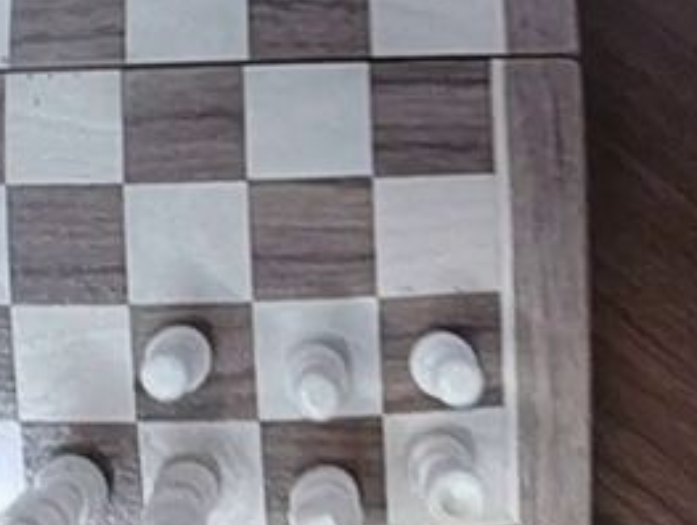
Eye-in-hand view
Any idea how far the surface at x=300, y=483 is from the surface at x=239, y=467? No need to be exact.
=> about 16 mm
the depth at the surface at x=170, y=131? No need to be exact.
=> about 216 mm
Between the board seen at x=96, y=144 and the surface at x=112, y=316, what's the distance? No need to be exact.
=> about 42 mm
I'd like to know the distance between the surface at x=181, y=298 and the surface at x=422, y=452. No need to be exact.
=> about 69 mm
